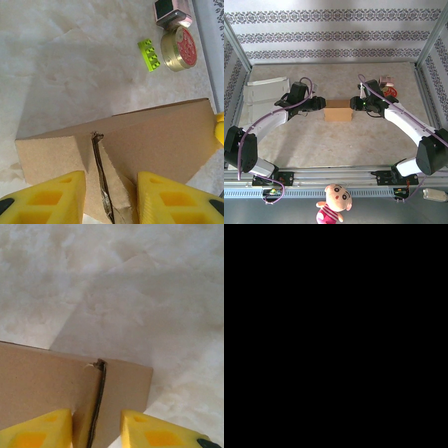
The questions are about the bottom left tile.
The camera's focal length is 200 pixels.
- the box @ 11,373 lateral position vs fingertips: Left 5.2 cm.
- EE-frame vertical error the box @ 11,373: Up 0.5 cm.
- fingertip plane to the box @ 11,373: 3.1 cm.
